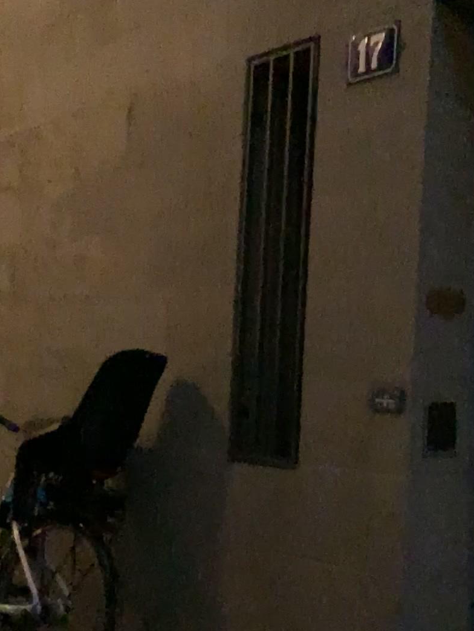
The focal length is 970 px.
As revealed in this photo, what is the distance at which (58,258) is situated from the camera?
427 centimetres

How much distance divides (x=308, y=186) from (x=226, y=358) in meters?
0.70

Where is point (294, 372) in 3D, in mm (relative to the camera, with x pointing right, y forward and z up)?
(189, 3156, -186)

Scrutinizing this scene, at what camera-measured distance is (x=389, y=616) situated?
9.06 feet

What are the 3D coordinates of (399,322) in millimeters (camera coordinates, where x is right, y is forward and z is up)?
(478, 2858, -21)

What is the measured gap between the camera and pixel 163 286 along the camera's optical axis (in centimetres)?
370

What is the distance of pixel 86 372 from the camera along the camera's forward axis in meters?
4.09

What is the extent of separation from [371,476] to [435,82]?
1.20 meters

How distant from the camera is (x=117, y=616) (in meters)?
3.36

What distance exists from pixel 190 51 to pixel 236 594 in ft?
6.57

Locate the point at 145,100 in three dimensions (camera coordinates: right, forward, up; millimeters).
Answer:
(-365, 3870, 852)

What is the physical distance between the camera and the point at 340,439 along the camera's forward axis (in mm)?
2955

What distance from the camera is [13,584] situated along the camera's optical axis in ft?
12.0

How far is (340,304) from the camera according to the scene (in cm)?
299

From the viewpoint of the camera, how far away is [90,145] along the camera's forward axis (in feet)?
13.6
